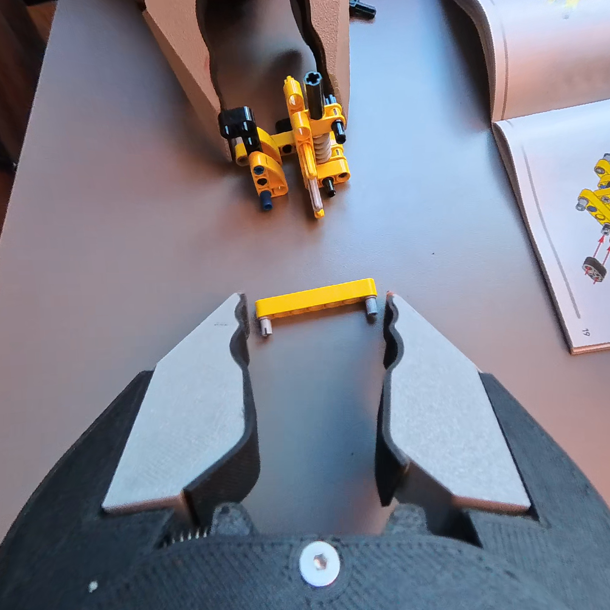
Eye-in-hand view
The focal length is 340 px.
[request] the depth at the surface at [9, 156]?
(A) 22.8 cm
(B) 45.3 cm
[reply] A
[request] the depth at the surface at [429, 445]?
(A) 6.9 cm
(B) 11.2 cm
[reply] A
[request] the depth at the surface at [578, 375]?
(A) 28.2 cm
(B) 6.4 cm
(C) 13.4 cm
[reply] C
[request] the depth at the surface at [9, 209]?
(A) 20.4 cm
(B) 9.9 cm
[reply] A
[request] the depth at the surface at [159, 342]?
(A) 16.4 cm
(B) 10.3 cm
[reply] A
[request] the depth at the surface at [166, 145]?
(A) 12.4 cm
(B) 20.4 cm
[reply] B
